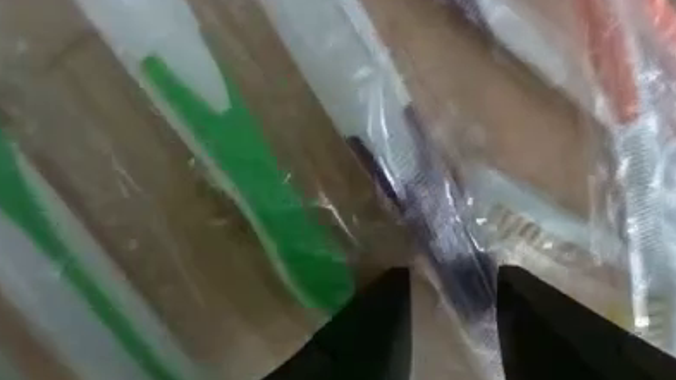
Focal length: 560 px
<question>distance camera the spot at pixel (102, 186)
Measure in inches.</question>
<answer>About 3.4 in</answer>
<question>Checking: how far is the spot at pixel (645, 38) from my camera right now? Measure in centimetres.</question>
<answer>About 12.4 cm</answer>
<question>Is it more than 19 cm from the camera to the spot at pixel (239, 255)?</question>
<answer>No</answer>
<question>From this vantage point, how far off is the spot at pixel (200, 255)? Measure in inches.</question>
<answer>About 3.6 in</answer>
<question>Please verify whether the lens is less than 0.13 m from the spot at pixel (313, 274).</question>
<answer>Yes</answer>
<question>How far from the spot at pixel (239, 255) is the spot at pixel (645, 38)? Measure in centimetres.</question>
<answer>About 10.4 cm</answer>
